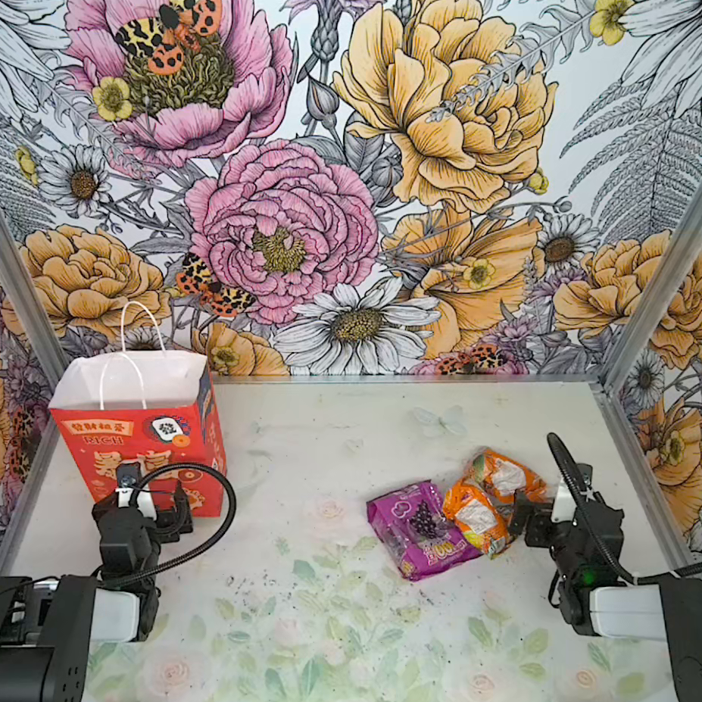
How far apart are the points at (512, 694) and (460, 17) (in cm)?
95.4
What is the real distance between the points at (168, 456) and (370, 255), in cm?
51.2
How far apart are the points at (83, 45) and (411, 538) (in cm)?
86.5
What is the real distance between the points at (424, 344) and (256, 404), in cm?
37.7
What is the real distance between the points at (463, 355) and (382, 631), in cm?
62.6
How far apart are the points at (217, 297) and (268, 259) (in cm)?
13.3
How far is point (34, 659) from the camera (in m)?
0.469
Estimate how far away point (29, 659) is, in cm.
46.9
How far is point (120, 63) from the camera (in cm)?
81.5
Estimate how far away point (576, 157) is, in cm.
91.9
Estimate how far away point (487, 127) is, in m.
0.885
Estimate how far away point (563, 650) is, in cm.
87.9
